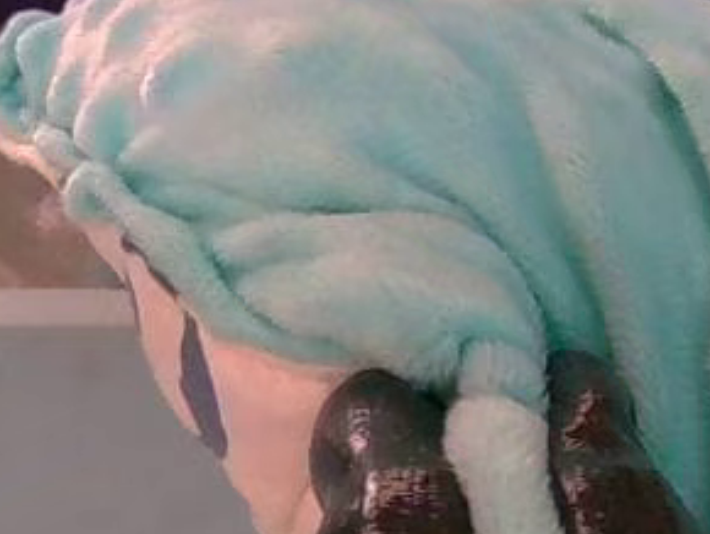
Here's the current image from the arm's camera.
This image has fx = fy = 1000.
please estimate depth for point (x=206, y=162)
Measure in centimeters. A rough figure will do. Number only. 12
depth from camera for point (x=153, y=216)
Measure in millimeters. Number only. 122
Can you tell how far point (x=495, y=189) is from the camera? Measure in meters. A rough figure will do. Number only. 0.11
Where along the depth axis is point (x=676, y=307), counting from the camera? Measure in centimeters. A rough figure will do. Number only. 11
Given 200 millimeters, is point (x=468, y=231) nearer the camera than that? Yes.
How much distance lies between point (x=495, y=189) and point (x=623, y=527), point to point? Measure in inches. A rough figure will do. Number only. 2
